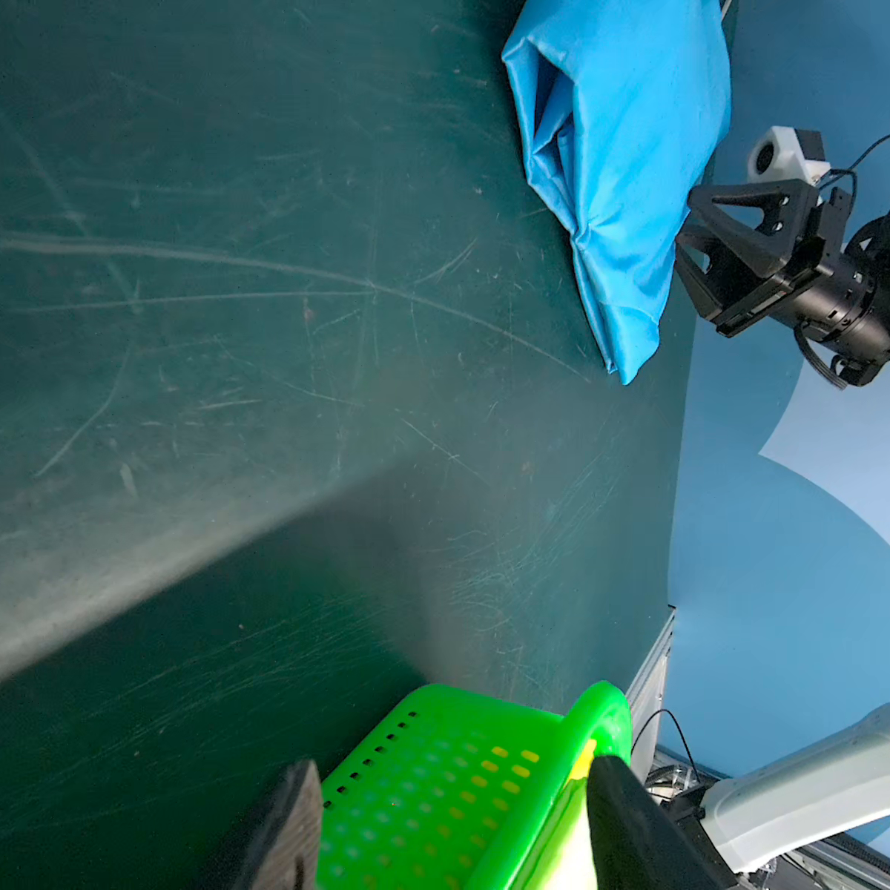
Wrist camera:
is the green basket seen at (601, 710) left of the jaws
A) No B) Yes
A) No
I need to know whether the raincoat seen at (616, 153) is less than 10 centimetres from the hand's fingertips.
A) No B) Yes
A) No
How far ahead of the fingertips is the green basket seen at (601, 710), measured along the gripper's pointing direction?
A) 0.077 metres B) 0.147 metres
A) 0.077 metres
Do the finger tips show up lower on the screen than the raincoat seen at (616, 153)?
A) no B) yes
B) yes
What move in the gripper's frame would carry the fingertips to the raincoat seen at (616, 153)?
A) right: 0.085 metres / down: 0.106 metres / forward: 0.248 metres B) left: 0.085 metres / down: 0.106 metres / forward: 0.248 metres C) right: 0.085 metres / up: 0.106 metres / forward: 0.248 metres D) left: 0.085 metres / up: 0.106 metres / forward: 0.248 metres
C) right: 0.085 metres / up: 0.106 metres / forward: 0.248 metres
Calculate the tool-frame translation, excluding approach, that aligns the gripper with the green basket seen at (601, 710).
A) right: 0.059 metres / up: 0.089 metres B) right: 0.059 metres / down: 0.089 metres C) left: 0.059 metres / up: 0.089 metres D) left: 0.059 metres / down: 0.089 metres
B) right: 0.059 metres / down: 0.089 metres
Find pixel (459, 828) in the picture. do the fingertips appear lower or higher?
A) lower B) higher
B) higher
